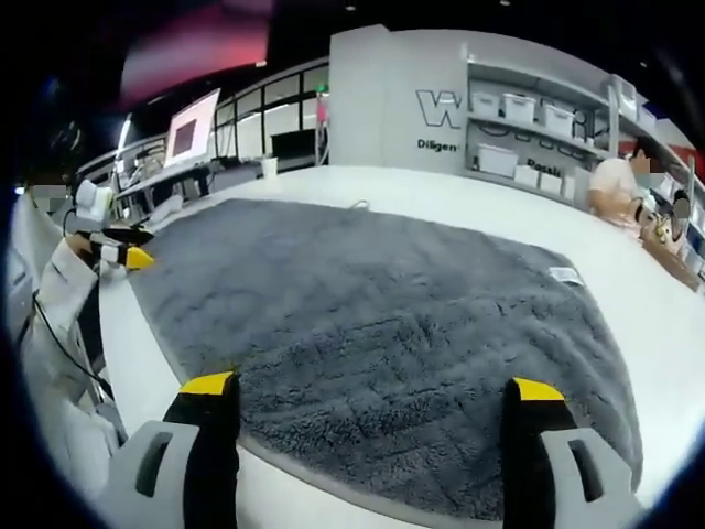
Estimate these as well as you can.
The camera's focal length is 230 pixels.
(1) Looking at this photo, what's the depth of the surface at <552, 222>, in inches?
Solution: 17
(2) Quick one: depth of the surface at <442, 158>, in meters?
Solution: 2.39
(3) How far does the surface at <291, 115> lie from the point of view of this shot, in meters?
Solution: 3.45
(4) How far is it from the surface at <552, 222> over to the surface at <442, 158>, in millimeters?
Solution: 2346
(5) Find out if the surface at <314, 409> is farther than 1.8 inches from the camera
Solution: yes
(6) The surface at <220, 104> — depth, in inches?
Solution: 146
